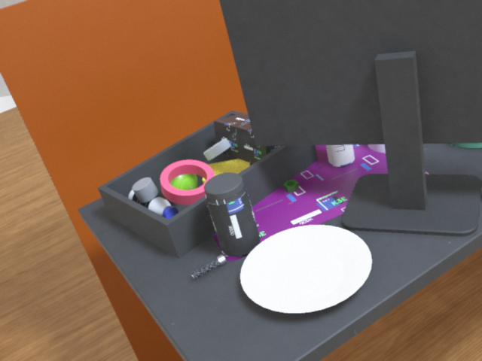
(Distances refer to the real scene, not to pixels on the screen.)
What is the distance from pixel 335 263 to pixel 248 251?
0.154 metres

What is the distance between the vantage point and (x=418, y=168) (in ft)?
2.877

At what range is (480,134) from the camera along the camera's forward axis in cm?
83.3

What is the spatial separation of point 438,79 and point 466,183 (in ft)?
0.761

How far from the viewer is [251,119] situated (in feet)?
3.231

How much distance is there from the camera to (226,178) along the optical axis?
909 millimetres

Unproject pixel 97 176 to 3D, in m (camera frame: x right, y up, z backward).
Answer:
(-0.376, 0.011, -1.431)

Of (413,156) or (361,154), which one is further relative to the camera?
(361,154)

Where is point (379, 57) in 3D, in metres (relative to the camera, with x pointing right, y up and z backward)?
(0.206, 0.183, -0.813)

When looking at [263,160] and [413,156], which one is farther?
[263,160]

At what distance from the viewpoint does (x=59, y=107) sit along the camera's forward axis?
1.322 meters

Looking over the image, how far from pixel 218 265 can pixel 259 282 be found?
0.315ft

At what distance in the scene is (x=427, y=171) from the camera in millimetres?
1033

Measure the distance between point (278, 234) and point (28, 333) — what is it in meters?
1.690

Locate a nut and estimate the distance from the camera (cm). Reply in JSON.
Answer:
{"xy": [291, 186], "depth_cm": 107.4}

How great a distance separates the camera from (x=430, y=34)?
782 mm

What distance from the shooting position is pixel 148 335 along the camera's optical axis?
5.540 feet

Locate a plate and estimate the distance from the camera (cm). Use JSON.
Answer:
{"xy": [306, 268], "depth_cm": 87.0}
